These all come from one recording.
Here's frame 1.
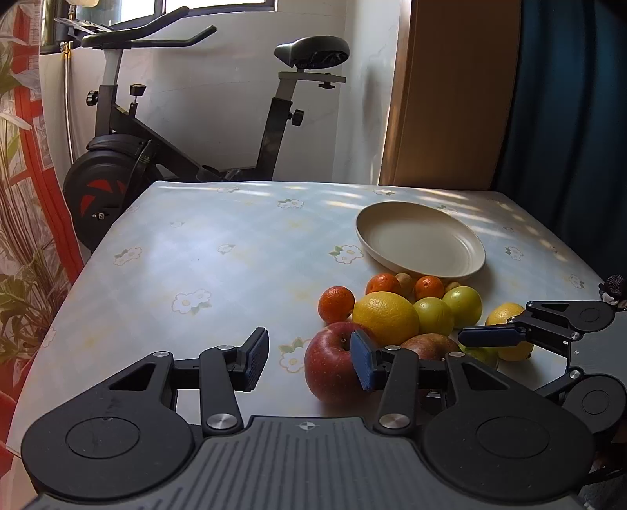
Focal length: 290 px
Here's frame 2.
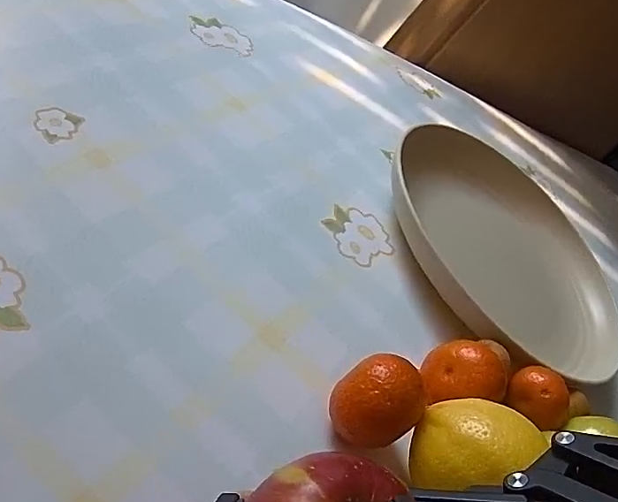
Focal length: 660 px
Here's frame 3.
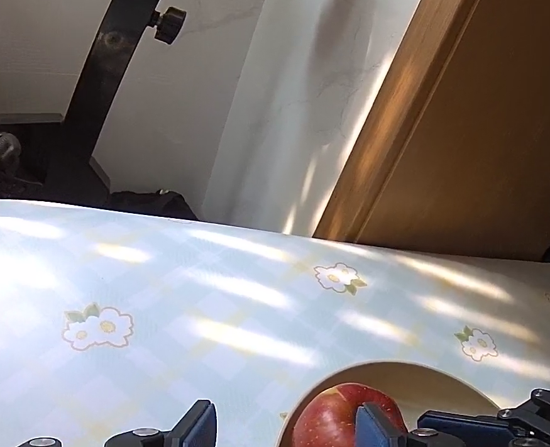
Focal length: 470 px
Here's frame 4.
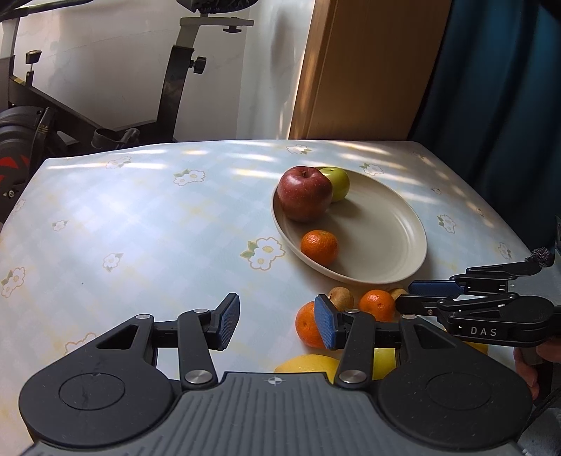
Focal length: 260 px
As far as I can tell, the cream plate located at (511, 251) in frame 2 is 0.436 m from the camera.
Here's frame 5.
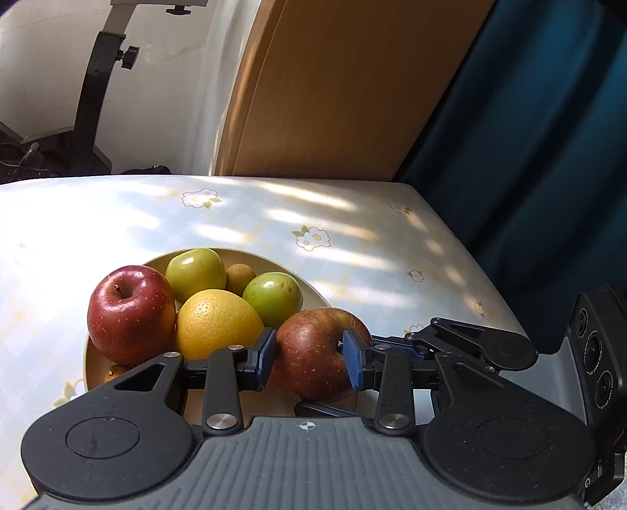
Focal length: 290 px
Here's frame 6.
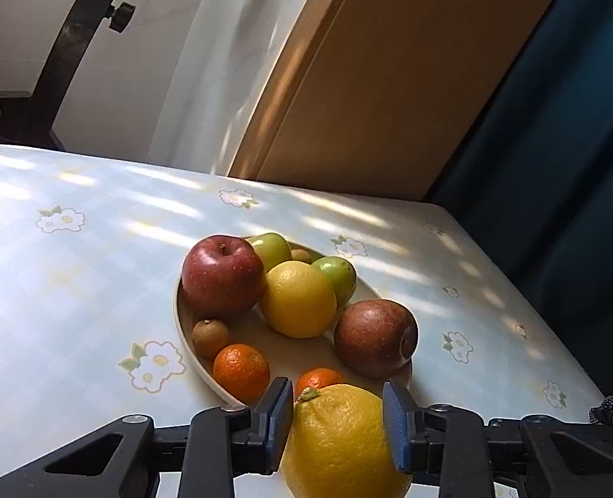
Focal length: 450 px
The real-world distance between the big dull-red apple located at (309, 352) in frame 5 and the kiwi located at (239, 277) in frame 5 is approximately 0.102 m.
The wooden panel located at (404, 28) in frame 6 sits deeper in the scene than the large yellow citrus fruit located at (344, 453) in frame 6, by 0.357 m.
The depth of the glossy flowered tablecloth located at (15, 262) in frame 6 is 0.290 m.
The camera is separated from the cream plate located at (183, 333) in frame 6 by 0.281 m.
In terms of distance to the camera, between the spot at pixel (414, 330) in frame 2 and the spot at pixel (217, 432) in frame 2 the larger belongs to the spot at pixel (414, 330) in frame 2.
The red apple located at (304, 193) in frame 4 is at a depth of 0.265 m.
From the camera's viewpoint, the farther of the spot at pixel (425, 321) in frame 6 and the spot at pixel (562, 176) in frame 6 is the spot at pixel (562, 176) in frame 6.
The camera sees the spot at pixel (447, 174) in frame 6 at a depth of 0.723 m.
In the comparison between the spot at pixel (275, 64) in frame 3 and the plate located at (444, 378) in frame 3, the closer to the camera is the plate located at (444, 378) in frame 3.
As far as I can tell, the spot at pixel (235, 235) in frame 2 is 0.296 m from the camera.
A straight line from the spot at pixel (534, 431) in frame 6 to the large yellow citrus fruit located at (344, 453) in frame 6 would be 0.072 m long.
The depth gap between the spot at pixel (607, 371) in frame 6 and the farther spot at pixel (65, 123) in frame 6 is 0.394 m.
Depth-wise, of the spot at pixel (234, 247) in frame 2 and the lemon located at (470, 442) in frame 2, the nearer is the lemon located at (470, 442) in frame 2.
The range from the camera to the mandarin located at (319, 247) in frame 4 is 0.251 m.
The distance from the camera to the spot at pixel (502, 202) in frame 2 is 0.470 m.
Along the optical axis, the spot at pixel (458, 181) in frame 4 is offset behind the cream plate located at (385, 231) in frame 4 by 0.178 m.
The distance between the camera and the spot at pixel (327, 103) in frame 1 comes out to 1.060 m.
